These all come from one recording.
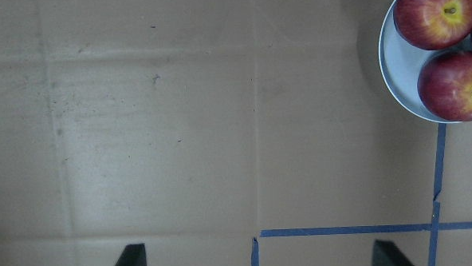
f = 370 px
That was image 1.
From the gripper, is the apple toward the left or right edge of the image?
right

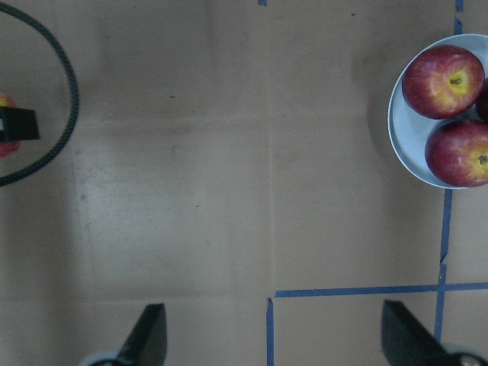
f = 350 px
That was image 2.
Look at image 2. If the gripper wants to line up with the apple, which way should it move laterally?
right

